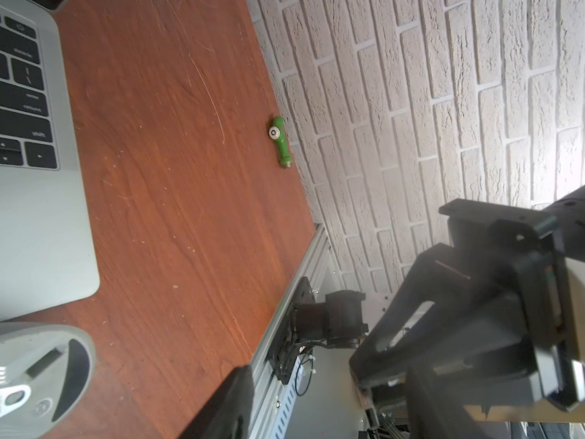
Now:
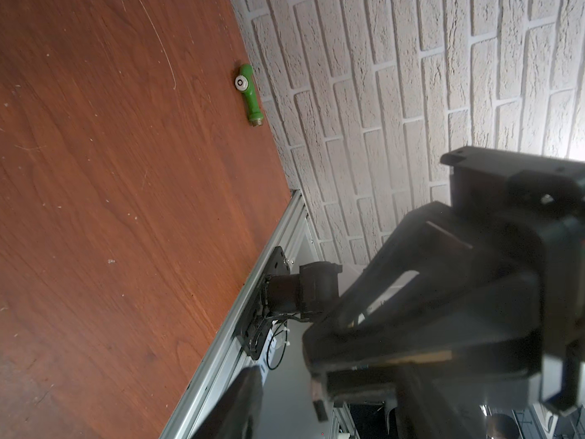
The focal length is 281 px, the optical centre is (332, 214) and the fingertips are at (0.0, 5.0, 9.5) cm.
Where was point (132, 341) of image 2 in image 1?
[188, 357]
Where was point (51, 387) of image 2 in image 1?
[132, 390]
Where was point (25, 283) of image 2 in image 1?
[119, 302]
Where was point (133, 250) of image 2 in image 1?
[191, 278]
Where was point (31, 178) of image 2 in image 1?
[126, 220]
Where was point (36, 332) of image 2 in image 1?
[124, 342]
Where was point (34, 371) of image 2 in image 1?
[121, 375]
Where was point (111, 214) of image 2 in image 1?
[176, 247]
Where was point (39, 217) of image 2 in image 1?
[130, 250]
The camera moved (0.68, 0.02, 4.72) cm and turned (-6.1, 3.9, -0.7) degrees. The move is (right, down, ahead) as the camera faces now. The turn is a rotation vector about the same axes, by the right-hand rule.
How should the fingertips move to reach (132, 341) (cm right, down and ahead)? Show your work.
Match in image 1: (188, 357)
Lens distortion: small
Without the rotation = (188, 357) rotated by (6.1, -3.9, 0.7) degrees = (169, 324)
Parallax in x = 169 - 132 = 37 px
Pixels from centre = 169 - 332 = -163 px
Depth = (focal length * move right - pixels from centre * move ahead) / parallax = (281 * 0.68 - (-163) * 4.72) / 37 = (191.08 - (-769.36)) / 37 = 960.44 / 37 = 26.0 cm
Right of the camera ~ -18.5 cm
Down from the camera ~ 11.0 cm
Offset = (right, down, depth) - fingertips = (-18.5, 11.0, 26.0) - (0.0, 5.0, 9.5) = (-18.5, 6.0, 16.5) cm
Between the fingers? no
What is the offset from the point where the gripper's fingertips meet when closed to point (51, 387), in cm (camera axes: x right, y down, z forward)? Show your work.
Match in image 1: (132, 390)
Lens distortion: small
Without the rotation = (132, 390) rotated by (6.1, -3.9, 0.7) degrees = (113, 356)
Parallax in x = 113 - 51 = 62 px
Pixels from centre = 113 - 332 = -219 px
Depth = (focal length * move right - pixels from centre * move ahead) / parallax = (281 * 0.68 - (-219) * 4.72) / 62 = (191.08 - (-1033.68)) / 62 = 1224.76 / 62 = 19.8 cm
Right of the camera ~ -19.9 cm
Down from the camera ~ 11.5 cm
Offset = (right, down, depth) - fingertips = (-19.9, 11.5, 19.8) - (0.0, 5.0, 9.5) = (-19.9, 6.5, 10.3) cm
Between the fingers? no
